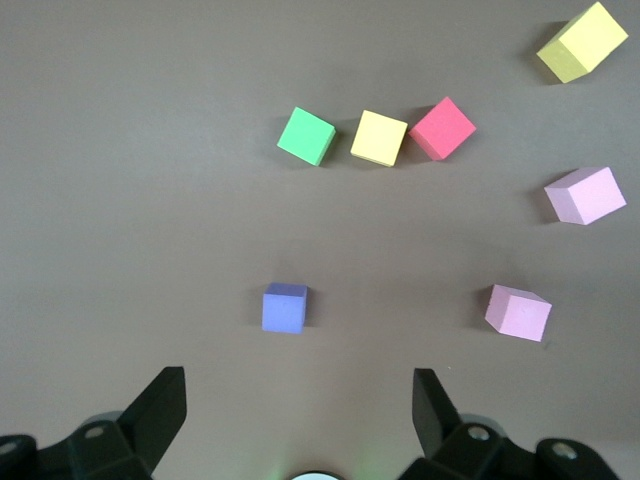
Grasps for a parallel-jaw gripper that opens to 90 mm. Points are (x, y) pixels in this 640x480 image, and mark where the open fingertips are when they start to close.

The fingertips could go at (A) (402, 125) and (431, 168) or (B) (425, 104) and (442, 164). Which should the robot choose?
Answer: B

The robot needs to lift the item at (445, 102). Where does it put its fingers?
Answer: [[415, 111], [457, 155]]

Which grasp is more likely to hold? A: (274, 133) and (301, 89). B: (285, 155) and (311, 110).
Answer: B

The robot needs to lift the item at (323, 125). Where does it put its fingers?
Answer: [[283, 125], [332, 151]]

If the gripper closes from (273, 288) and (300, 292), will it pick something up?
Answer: No

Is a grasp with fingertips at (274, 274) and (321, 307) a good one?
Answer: No

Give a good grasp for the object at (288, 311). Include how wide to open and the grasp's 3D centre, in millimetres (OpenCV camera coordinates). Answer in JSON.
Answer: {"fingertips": [[260, 305], [310, 309]], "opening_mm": 80, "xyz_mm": [-60, 100, 615]}

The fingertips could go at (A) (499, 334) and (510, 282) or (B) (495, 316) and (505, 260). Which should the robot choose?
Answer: A

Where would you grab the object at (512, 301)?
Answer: [[508, 337], [520, 283]]

